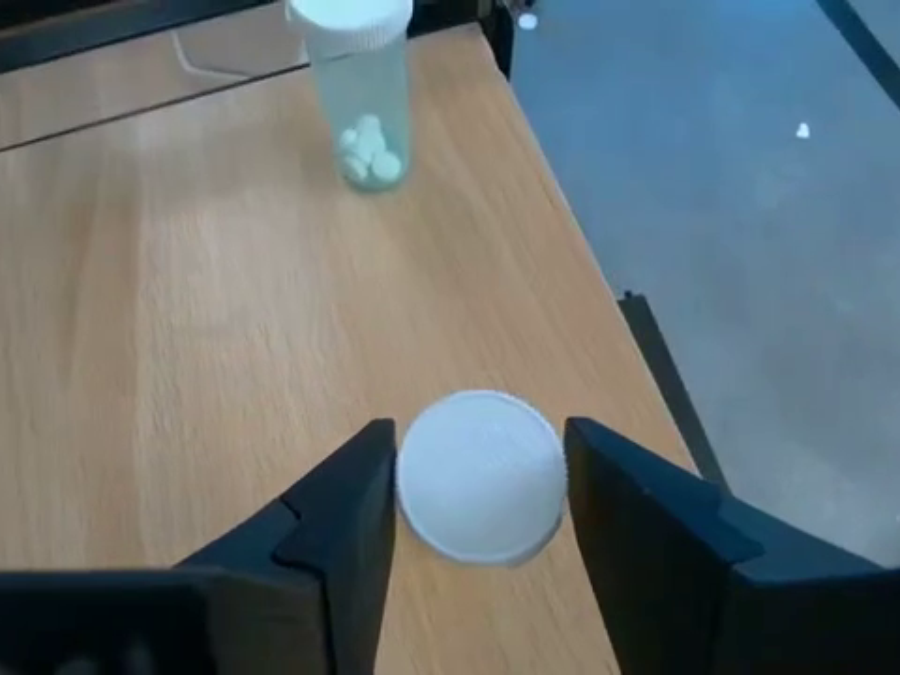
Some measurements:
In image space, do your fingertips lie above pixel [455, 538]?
Yes.
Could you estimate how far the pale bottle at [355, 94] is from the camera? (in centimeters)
14.2 centimetres.
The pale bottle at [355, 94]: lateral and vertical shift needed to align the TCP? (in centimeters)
Left 2.9 centimetres; up 5.9 centimetres.
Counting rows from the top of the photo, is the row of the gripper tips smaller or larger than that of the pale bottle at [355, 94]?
Larger.
